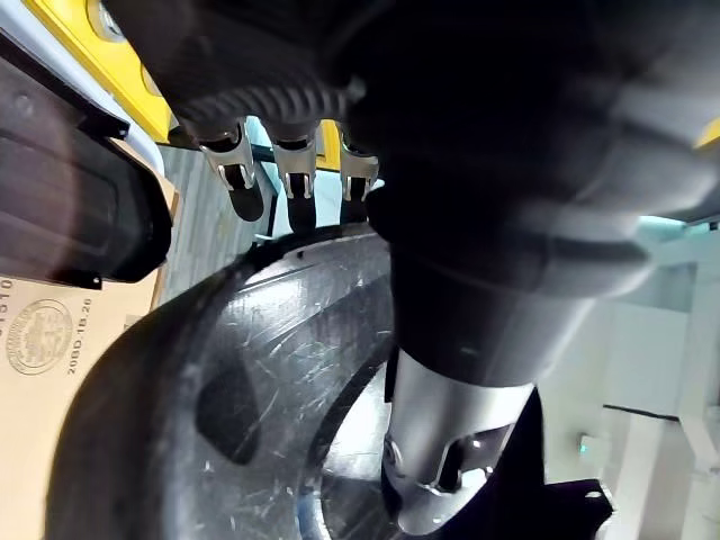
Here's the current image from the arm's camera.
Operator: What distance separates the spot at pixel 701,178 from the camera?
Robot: 6.1 cm
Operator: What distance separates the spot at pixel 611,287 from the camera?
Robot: 7.1 cm
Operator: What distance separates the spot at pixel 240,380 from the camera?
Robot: 13.2 cm
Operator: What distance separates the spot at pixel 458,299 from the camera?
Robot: 7.6 cm
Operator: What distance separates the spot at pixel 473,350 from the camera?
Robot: 8.3 cm
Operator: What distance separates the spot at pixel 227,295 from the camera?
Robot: 12.1 cm
